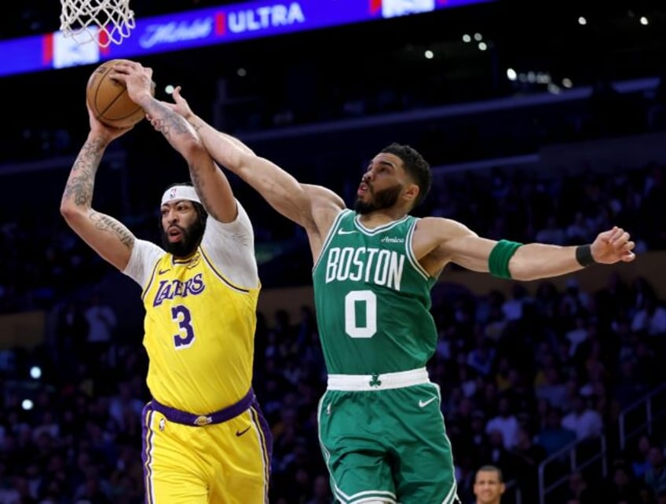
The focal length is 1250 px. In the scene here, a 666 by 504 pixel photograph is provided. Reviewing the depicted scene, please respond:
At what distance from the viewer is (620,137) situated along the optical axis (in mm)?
19859

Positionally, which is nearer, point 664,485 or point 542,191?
point 664,485

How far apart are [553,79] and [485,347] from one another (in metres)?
10.8

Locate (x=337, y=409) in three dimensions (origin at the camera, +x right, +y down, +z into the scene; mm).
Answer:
(20, 740, 5871)

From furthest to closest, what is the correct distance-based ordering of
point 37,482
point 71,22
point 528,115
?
1. point 528,115
2. point 37,482
3. point 71,22

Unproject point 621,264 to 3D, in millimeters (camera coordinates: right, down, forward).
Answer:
(3908, 175, 16906)

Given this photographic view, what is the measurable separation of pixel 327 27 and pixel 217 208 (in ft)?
32.8

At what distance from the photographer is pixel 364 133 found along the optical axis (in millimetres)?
24297

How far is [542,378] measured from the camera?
14648 millimetres

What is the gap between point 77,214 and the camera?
7.06m

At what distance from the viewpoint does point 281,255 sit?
805 inches

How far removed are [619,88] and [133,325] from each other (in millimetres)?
9700

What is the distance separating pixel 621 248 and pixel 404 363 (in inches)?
47.4

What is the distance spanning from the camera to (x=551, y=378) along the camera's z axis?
14.4 metres

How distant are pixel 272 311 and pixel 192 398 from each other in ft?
43.0

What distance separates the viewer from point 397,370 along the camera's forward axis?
5.86 metres

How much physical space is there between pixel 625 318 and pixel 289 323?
5087 millimetres

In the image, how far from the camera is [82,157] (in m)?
7.17

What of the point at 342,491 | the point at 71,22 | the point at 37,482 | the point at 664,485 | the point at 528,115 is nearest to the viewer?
the point at 342,491

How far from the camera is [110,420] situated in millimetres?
17422

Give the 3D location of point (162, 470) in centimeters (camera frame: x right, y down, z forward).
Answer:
(-87, 112, 640)

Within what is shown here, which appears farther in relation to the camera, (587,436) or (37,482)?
(37,482)

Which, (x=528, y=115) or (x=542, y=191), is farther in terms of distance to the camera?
(x=528, y=115)
